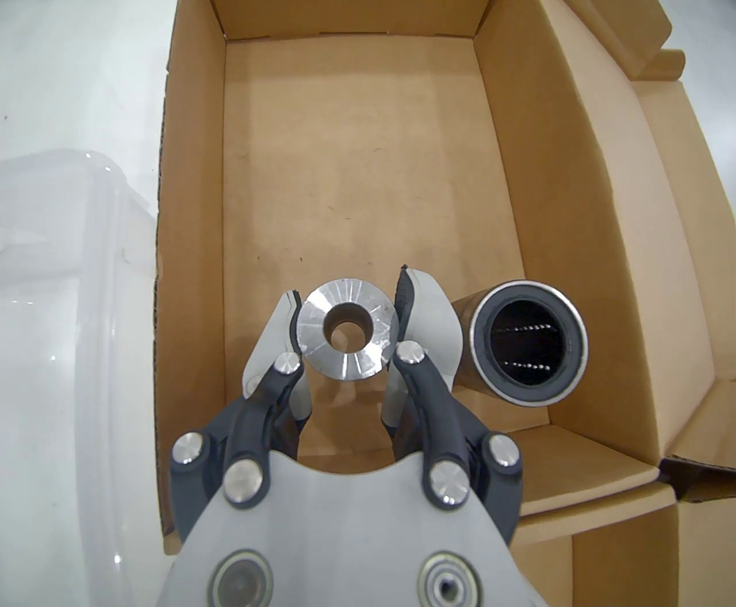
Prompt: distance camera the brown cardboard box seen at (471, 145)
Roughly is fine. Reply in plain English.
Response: From where the picture was taken, the brown cardboard box seen at (471, 145) is about 200 millimetres away.

